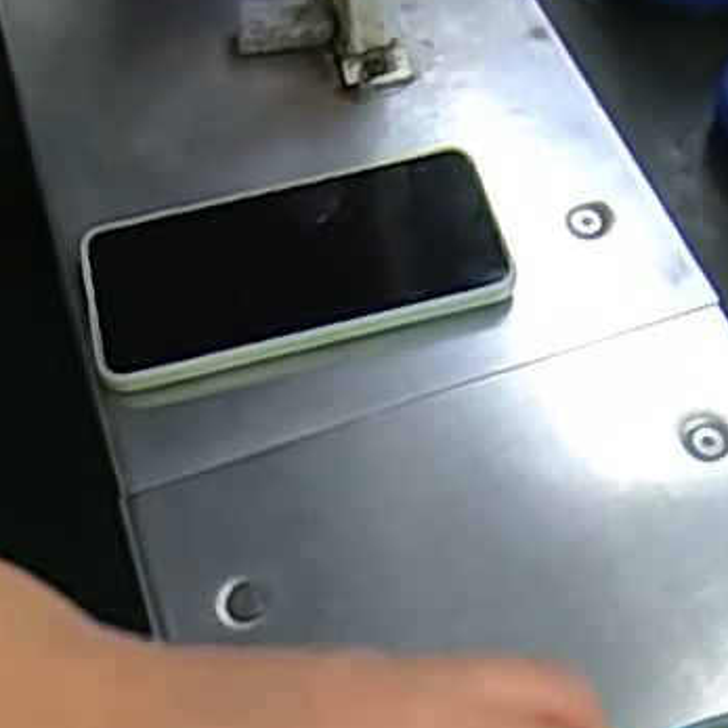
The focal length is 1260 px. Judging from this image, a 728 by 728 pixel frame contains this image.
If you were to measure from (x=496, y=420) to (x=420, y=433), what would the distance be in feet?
0.093

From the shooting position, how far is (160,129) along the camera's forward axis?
21.73 inches

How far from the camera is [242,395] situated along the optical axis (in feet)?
1.615

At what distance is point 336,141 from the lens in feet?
1.767

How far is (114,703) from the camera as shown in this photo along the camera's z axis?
0.240 metres

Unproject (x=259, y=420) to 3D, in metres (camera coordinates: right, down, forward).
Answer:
(-0.039, 0.021, 0.477)

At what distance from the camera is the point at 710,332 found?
486mm

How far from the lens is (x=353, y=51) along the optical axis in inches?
22.43

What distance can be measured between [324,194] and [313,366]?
0.248 feet

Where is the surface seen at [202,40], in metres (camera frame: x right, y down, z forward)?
(-0.074, -0.148, 0.579)

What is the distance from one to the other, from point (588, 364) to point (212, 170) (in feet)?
0.574

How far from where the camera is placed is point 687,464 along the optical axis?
456 mm

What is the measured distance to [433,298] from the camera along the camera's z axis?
0.482 metres

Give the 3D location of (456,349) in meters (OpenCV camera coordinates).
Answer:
(0.036, -0.006, 0.492)

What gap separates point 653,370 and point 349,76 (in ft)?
0.653

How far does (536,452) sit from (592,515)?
0.103 ft

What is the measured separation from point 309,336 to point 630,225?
143mm

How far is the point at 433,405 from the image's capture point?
1.549ft
